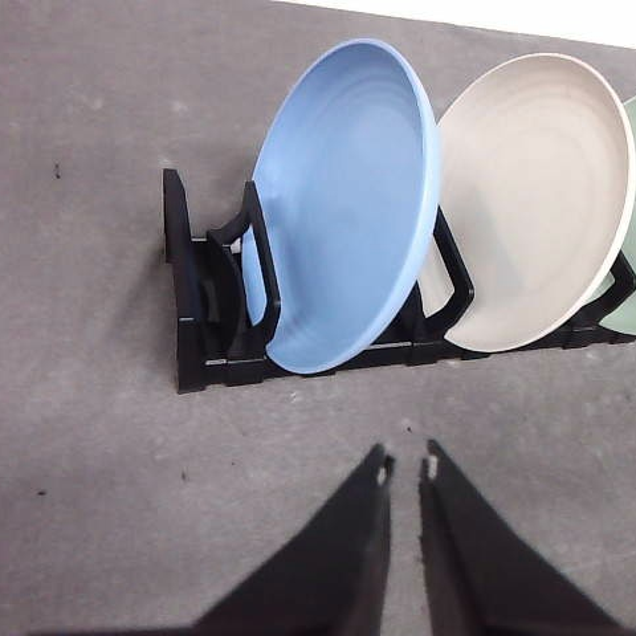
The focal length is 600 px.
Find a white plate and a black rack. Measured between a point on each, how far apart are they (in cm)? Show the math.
White plate: pixel (537, 138), depth ≈ 42.5 cm
Black rack: pixel (219, 343), depth ≈ 39.3 cm
Gap across the image ≈ 25.7 cm
Depth gap = 42.5 - 39.3 = 3.2 cm
Total distance = sqrt(gap across the image^2 + depth gap^2) = sqrt(25.7^2 + 3.2^2) = 25.9 cm
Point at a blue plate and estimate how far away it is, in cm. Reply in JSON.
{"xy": [347, 168], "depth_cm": 40.0}
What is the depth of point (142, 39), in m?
0.575
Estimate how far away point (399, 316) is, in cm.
44.9
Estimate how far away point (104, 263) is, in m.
0.423
